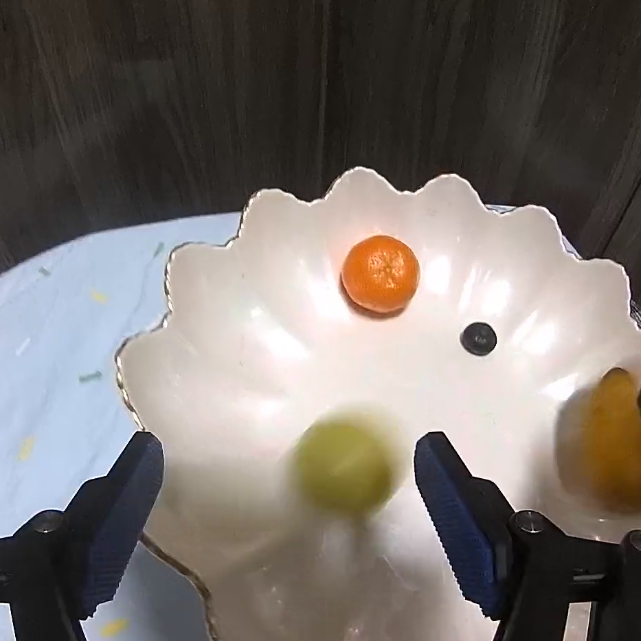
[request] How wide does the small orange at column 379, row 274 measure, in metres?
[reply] About 0.045 metres.
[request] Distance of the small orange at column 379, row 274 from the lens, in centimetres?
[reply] 23.4 centimetres, roughly.
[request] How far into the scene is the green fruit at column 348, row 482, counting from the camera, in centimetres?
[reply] Roughly 16.8 centimetres from the viewpoint.
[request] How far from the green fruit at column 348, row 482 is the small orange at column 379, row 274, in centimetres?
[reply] About 11.8 centimetres apart.
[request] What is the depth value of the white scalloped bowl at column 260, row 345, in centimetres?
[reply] The white scalloped bowl at column 260, row 345 sits about 23.3 centimetres away.
